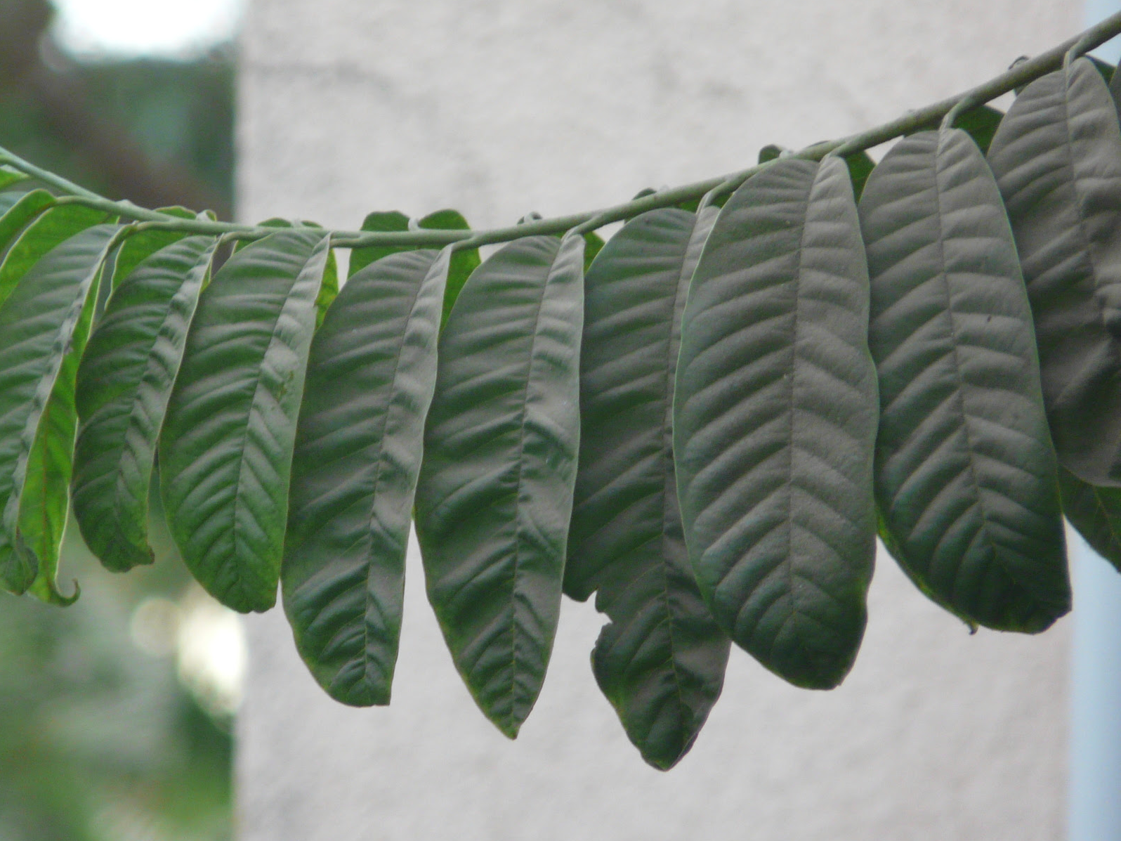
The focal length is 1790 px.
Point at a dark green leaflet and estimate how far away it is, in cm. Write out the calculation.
Pixel: (643, 493)
Opposite edges: (629, 221), (655, 765)
Size in the image = sqrt((655 - 629)**2 + (765 - 221)**2) = 545 px
Physical size ~ 12.8 cm
Depth = focal length * physical size / size in the image = 1790 * 12.8 / 545 = 42.0 cm
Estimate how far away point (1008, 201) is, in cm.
41.3
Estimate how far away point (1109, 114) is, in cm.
40.3
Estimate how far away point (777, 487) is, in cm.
38.7
